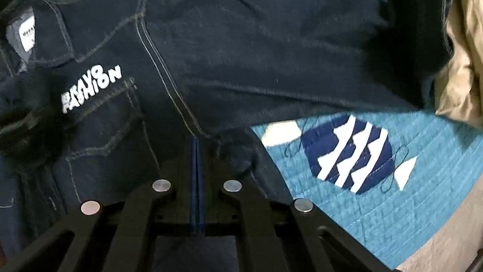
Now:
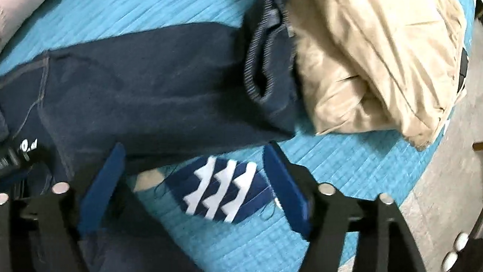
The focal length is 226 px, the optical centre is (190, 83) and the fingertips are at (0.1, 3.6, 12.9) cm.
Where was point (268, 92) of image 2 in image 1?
[441, 59]
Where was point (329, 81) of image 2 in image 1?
[458, 64]
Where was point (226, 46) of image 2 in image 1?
[375, 8]
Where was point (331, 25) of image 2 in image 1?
[467, 18]
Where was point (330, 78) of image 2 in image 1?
[459, 62]
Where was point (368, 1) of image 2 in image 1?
out of view
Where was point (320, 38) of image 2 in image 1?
[454, 24]
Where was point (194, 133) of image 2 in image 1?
[344, 85]
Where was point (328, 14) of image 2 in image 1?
[467, 7]
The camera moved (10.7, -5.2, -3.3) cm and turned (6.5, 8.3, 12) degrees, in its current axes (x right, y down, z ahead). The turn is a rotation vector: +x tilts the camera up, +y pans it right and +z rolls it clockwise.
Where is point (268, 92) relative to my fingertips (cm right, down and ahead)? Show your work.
In image 1: (441, 59)
Lens distortion: too large to triangulate
Depth by eye ≈ 14.3 cm
Right of the camera ≈ 5.2 cm
Down from the camera ≈ 0.6 cm
From the fingertips = (right, down, depth) − fingertips = (5.2, 0.6, 14.3) − (0.1, 3.6, 12.9) = (5.1, -3.0, 1.4) cm
Between the fingers? no
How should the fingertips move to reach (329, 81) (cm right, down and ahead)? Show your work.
In image 1: (458, 64)
Lens distortion: too large to triangulate
Depth by eye ≈ 15.6 cm
Right of the camera ≈ 11.1 cm
Down from the camera ≈ -0.2 cm
From the fingertips = (right, down, depth) − fingertips = (11.1, -0.2, 15.6) − (0.1, 3.6, 12.9) = (11.0, -3.8, 2.7) cm
Between the fingers? no
